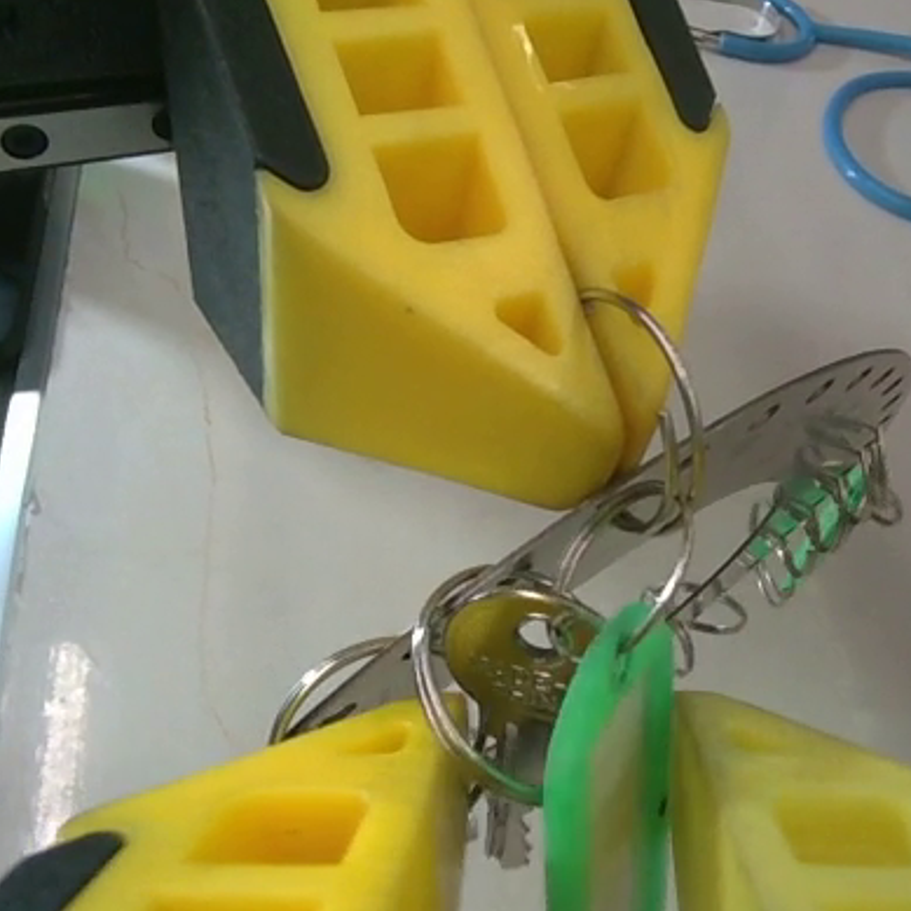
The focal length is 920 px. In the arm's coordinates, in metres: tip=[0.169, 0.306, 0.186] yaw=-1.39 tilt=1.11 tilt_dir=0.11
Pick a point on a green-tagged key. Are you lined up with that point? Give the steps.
Green-tagged key: pixel (605, 820)
Where the gripper would land if it went straight down: (570, 738)
Offset right in the image ≈ 0.000 m
Offset up in the image ≈ -0.011 m
Image right, in the arm's axes = (cos(yaw), sin(yaw)) = (cos(-1.39), sin(-1.39)) = (0.180, -0.984)
Image up, in the arm's axes = (-sin(yaw), cos(yaw)) = (0.984, 0.180)
Move = offset right * image right + offset up * image up = 0.000 * (0.180, -0.984) + (-0.011) * (0.984, 0.180) = (-0.011, -0.002) m
Target = tip + move = (0.169, 0.306) + (-0.011, -0.002) = (0.158, 0.304) m
Distance to move = sqrt((-0.011)^2 + (-0.002)^2) = 0.011 m
Lined up (within 0.02 m)? 0.011 < 0.02, so yes
